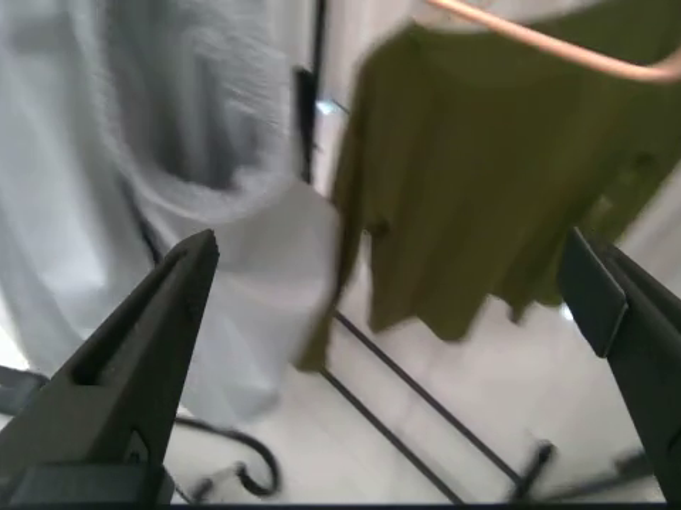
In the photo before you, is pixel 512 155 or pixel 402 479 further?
pixel 402 479

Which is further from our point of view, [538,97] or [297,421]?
[297,421]

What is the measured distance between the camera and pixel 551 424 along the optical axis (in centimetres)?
117.0

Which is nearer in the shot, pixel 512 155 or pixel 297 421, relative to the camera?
pixel 512 155

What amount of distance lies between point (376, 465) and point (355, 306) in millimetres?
439

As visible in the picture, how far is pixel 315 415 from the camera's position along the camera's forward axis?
1163 millimetres

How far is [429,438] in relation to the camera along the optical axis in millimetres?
1132

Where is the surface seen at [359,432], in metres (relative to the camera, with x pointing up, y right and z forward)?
(-0.445, 0.048, 1.141)

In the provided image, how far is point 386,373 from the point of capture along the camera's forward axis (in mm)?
1228

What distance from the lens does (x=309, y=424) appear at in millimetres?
1146

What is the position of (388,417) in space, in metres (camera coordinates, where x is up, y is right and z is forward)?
(-0.412, 0.121, 1.159)

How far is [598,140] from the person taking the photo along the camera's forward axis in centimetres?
44.9

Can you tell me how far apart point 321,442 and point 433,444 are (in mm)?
277

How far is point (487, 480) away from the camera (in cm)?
107.6

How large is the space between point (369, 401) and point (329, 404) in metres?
0.103

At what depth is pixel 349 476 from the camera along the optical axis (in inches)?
42.32

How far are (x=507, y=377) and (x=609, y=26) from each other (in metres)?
1.029

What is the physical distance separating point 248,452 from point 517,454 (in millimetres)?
656

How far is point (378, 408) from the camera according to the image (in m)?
1.170

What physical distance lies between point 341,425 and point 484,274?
70.7 centimetres

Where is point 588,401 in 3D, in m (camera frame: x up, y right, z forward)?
(-0.399, 0.672, 1.213)
